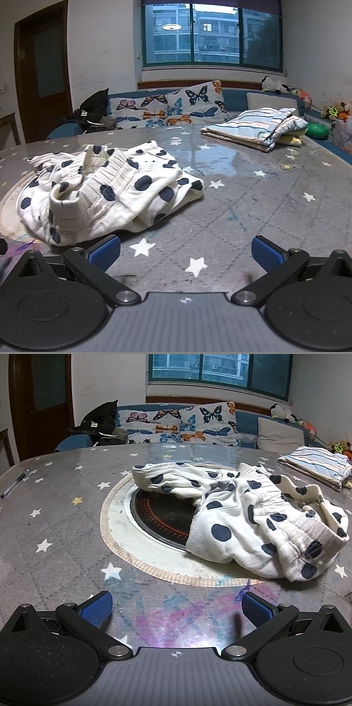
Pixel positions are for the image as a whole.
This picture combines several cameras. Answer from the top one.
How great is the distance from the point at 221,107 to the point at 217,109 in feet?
0.165

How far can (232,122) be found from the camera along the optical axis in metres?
0.519

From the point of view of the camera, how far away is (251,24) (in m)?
2.207

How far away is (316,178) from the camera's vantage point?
304 mm

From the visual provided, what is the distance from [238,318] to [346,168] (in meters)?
0.477

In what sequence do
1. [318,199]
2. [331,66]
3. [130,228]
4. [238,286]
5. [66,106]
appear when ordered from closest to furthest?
[238,286]
[130,228]
[318,199]
[331,66]
[66,106]

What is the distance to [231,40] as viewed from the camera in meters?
2.370

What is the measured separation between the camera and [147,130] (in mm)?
606

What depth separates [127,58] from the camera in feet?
6.107

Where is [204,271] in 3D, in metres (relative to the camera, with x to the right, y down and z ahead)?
(0.025, 0.085, 0.166)

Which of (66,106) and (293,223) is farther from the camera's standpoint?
(66,106)

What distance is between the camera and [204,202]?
0.261 m

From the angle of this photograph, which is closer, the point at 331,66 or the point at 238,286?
the point at 238,286

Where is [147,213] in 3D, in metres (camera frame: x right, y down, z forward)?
(-0.030, 0.039, 0.208)

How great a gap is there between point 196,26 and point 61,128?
7.427 ft

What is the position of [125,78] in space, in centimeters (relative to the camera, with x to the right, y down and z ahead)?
(-55.0, -105.5, 197.1)

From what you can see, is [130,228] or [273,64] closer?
[130,228]

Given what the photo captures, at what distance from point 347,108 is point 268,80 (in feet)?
3.150

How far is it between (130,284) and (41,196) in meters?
0.177

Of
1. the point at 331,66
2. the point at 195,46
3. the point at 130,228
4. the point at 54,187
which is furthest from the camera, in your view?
the point at 195,46

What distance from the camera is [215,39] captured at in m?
2.374

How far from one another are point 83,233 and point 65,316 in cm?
15.3

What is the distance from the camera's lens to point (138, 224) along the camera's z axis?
0.689ft
